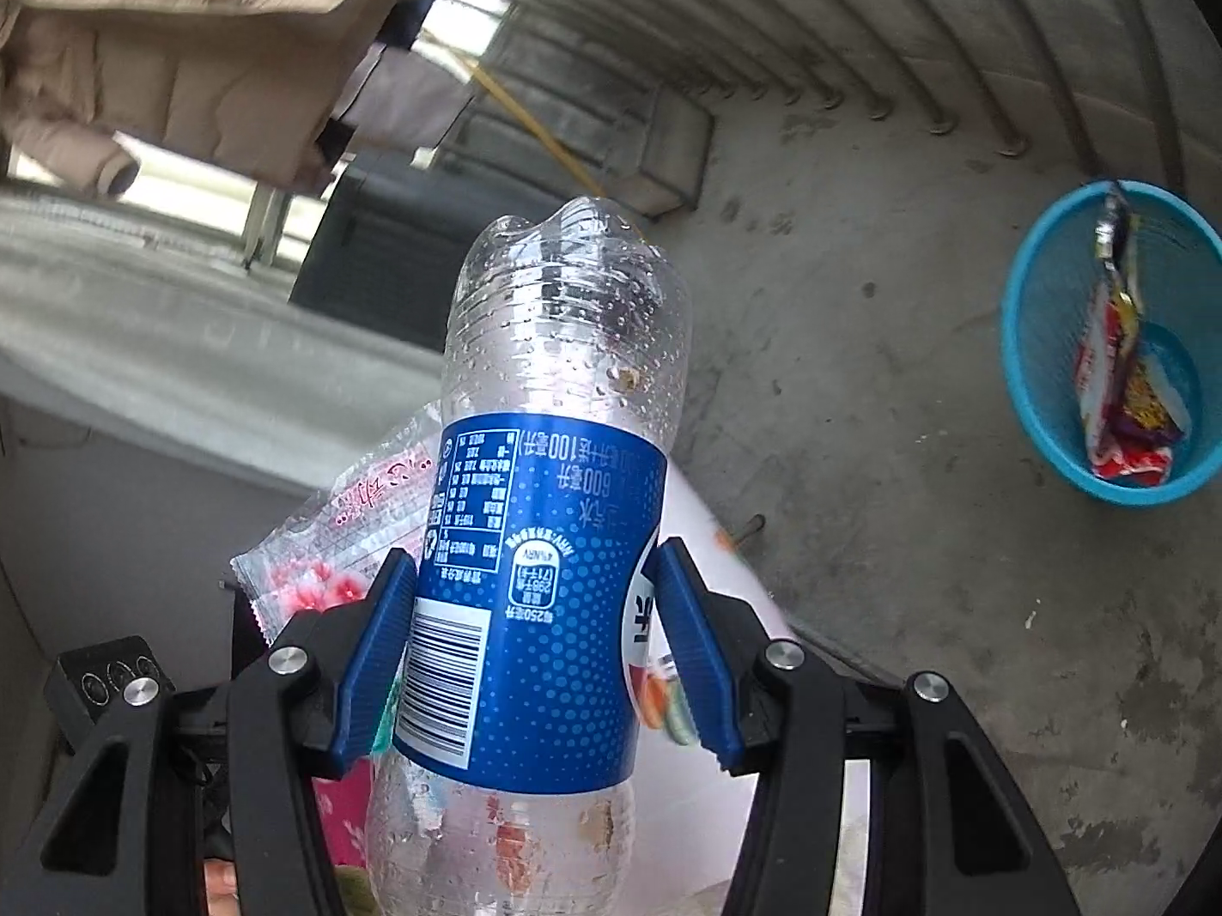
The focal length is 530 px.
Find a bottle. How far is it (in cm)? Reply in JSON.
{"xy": [501, 799], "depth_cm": 8.8}
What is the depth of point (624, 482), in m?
0.11
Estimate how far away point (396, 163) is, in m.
1.10
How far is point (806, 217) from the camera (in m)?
0.86
